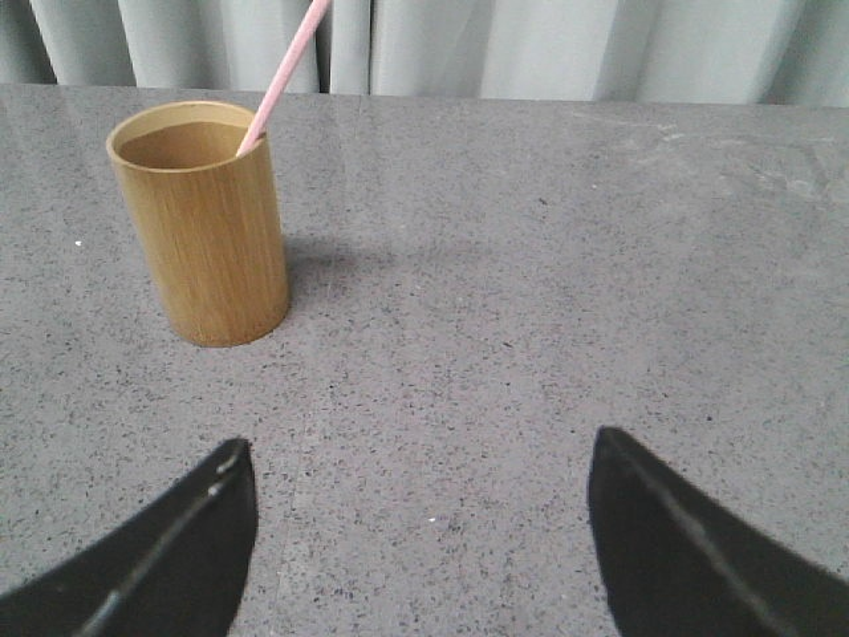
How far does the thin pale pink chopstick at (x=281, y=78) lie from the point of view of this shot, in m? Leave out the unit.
0.333

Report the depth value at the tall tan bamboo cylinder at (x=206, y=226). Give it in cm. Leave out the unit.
34.8

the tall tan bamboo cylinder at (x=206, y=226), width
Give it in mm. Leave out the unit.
78

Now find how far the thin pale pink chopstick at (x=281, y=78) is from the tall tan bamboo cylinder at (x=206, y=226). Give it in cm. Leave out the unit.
8.6

